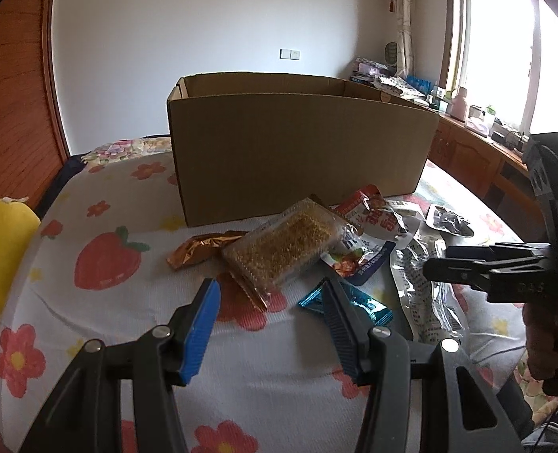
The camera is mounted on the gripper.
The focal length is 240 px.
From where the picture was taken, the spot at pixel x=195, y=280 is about 176 mm away.
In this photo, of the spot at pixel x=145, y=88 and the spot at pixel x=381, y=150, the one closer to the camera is the spot at pixel x=381, y=150.
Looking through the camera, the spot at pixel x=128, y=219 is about 225 mm away.
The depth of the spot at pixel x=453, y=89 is 1285 mm.
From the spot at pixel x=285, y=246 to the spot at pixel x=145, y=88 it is 1881 mm.
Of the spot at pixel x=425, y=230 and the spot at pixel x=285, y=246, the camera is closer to the spot at pixel x=285, y=246.
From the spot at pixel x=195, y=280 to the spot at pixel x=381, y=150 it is 220 mm.
